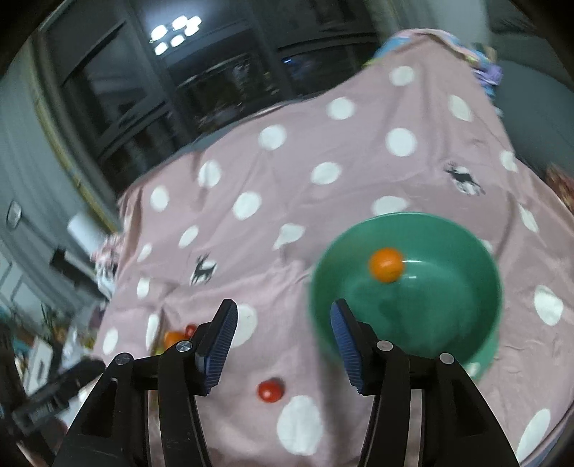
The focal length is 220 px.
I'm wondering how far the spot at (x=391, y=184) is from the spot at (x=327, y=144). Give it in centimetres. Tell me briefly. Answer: My estimate is 18.8 centimetres.
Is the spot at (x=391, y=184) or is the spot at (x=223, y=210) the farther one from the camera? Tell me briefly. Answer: The spot at (x=223, y=210), by depth.
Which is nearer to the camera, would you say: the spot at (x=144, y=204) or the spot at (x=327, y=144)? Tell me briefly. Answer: The spot at (x=327, y=144).
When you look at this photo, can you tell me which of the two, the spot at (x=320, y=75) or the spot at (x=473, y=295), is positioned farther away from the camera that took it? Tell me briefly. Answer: I think the spot at (x=320, y=75).
